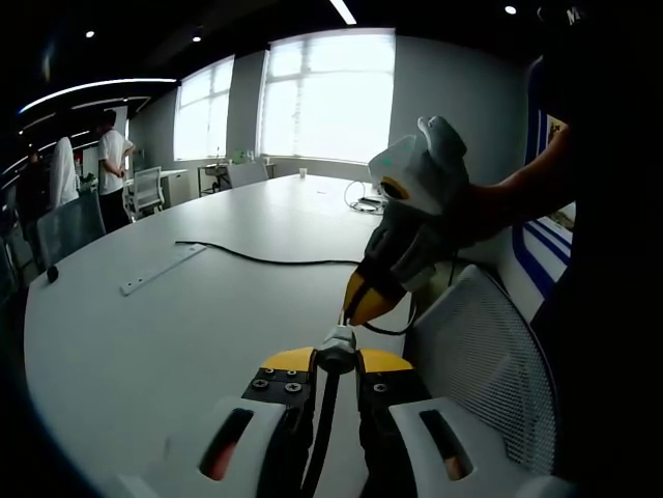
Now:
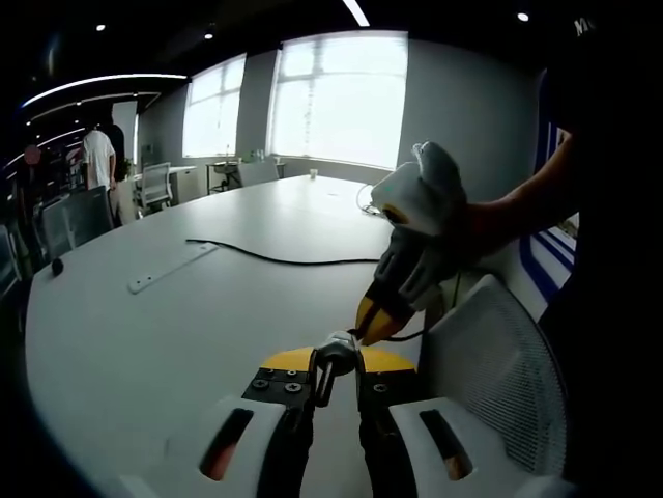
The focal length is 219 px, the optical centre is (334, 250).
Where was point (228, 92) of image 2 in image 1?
[217, 95]
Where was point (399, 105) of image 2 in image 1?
[387, 101]
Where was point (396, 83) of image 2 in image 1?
[384, 80]
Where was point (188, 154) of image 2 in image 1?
[179, 157]
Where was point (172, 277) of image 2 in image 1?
[163, 280]
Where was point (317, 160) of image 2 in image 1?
[306, 159]
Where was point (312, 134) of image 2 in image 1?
[301, 133]
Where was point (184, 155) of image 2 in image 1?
[176, 158]
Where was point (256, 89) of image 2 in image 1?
[245, 91]
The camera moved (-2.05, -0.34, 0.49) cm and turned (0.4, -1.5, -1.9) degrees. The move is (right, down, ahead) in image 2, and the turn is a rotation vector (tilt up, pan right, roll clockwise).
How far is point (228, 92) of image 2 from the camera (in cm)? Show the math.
Match in image 1: (217, 95)
Lens distortion: too large to triangulate
Depth ≈ 268.5 cm
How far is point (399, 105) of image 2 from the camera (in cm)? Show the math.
Match in image 1: (387, 101)
Lens distortion: too large to triangulate
Depth ≈ 196.7 cm
